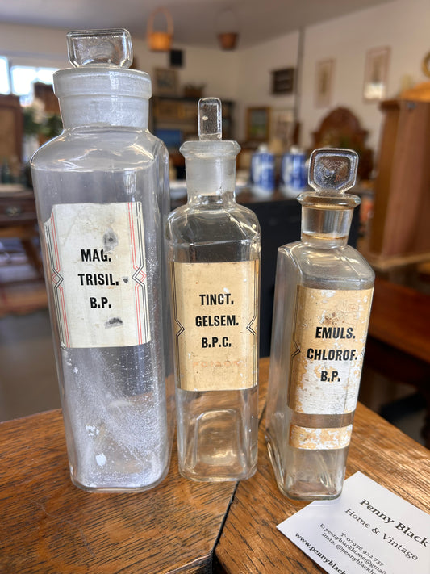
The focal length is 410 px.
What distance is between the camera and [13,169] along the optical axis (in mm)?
2154

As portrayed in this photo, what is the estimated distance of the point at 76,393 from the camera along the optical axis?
349 millimetres

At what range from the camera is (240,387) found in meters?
0.36

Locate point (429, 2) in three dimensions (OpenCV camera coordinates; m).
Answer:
(1.59, -2.10, 3.04)

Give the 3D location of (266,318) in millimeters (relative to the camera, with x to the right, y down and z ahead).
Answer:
(117, 71, 934)

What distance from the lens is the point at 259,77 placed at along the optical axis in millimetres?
5164

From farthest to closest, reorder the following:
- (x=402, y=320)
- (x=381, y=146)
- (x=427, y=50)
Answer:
(x=427, y=50) → (x=381, y=146) → (x=402, y=320)

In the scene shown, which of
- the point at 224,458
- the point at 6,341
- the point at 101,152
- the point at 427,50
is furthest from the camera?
the point at 427,50

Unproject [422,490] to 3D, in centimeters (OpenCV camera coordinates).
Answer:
(19, 18, 37)

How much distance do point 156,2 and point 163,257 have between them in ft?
13.0

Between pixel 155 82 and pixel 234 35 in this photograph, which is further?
pixel 155 82

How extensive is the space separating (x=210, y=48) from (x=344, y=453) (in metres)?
5.90

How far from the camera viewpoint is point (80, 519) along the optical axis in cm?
34

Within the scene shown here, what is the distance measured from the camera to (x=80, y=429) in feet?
1.17

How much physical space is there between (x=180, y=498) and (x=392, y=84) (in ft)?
12.7

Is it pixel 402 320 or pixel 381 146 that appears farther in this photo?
pixel 381 146

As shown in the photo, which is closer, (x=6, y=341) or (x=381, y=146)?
(x=381, y=146)

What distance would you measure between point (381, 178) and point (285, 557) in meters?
1.45

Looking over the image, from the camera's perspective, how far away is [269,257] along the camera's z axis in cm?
89

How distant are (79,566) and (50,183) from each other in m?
0.28

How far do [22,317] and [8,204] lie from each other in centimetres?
69

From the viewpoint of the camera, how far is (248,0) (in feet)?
11.2

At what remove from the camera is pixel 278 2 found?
11.4 feet
